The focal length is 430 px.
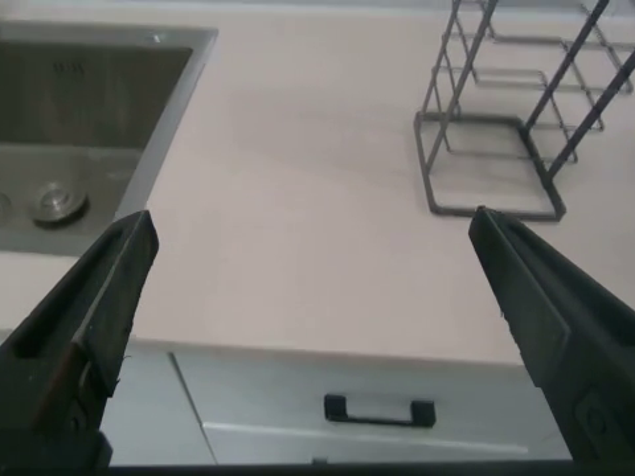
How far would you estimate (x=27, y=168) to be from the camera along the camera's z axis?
620mm

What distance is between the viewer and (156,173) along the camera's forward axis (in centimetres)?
42.0

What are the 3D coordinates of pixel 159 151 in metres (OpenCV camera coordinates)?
(-0.166, -0.090, 0.441)

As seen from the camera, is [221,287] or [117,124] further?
[117,124]

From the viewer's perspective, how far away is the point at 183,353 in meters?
0.32

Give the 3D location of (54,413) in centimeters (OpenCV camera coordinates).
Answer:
(-4.4, 3.0, 6.9)

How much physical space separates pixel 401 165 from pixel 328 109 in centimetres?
11.7

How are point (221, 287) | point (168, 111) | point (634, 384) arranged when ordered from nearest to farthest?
point (634, 384), point (221, 287), point (168, 111)

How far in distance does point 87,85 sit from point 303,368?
513 mm

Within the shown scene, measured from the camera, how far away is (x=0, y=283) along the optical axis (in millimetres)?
336

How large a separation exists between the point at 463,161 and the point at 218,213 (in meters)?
0.25

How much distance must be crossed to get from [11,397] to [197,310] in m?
0.27

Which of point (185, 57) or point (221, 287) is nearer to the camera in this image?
point (221, 287)

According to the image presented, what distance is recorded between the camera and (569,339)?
9.0cm

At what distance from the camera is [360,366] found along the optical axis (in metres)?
0.32

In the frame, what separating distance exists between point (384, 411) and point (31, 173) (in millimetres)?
593

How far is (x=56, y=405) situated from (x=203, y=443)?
0.52 meters

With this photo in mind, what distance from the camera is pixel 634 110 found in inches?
20.38

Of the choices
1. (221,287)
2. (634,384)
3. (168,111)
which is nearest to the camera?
(634,384)

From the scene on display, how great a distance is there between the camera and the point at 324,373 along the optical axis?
34.6 cm

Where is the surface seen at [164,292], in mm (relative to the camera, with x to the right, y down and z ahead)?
(-122, 44, 336)

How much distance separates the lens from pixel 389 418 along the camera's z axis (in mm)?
416
